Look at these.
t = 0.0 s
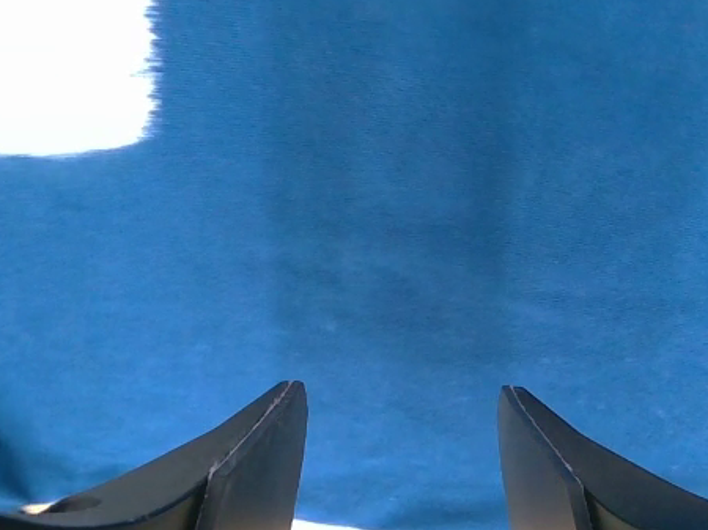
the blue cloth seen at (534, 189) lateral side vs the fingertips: Right
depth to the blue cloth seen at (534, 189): 0.15m
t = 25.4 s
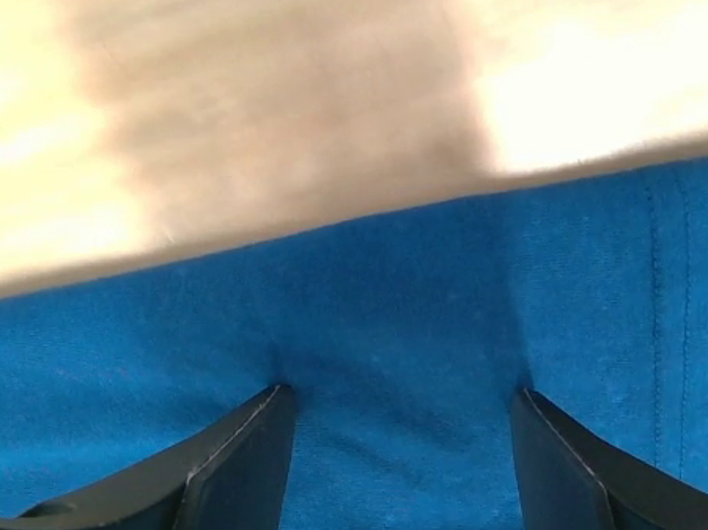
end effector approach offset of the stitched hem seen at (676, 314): 0.01m
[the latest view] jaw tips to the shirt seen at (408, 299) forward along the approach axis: 0.01m
